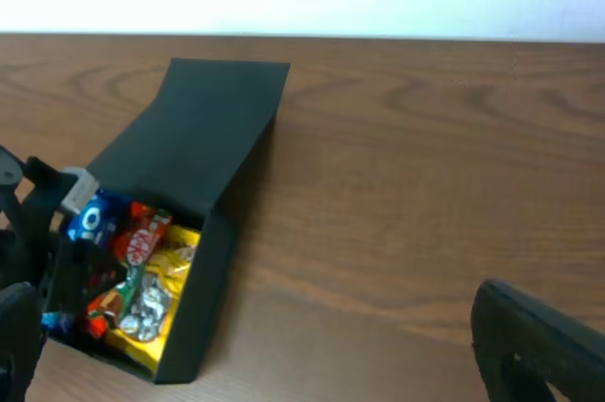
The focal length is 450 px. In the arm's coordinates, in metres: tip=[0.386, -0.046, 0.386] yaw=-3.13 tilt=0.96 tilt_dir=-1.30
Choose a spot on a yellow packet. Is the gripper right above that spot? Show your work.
Yellow packet: pixel (140, 334)
Going straight down, the gripper lands at: (391, 372)
Gap right in the picture ~ -0.252 m
Gap up in the picture ~ 0.037 m
Picture right, in the arm's axes = (cos(yaw), sin(yaw)) = (cos(-3.13), sin(-3.13)) = (-1.000, -0.012)
Picture up, in the arm's axes = (-sin(yaw), cos(yaw)) = (0.012, -1.000)
Move = gap right * picture right + gap up * picture up = -0.252 * (-1.000, -0.012) + 0.037 * (0.012, -1.000) = (0.252, -0.034) m
Goal = tip + move = (0.386, -0.046) + (0.252, -0.034) = (0.638, -0.080) m
Distance to move = sqrt(0.252**2 + (-0.034)**2) = 0.254 m
Lined up (within 0.02 m)? 0.254 >= 0.02, so no
